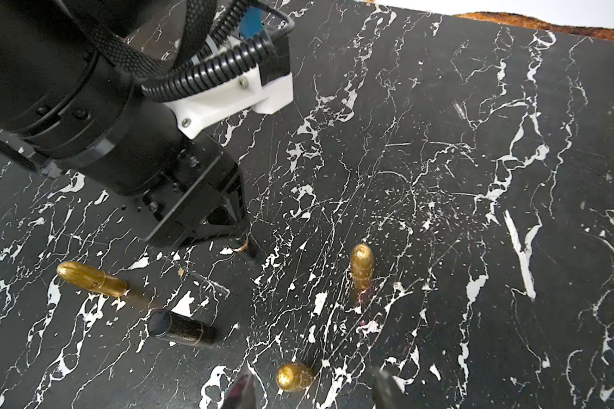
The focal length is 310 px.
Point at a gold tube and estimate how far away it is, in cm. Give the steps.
Pixel: (75, 272)
Edges: (57, 267), (127, 292)
Apparent span = sqrt((127 - 57)**2 + (292 - 267)**2) = 74 px
Physical span ~ 7.0 cm
Distance = focal length * physical span / apparent span = 310 * 7.0 / 74 = 29.3 cm
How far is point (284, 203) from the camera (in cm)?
34.8
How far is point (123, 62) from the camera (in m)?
0.133
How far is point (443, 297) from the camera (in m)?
0.283
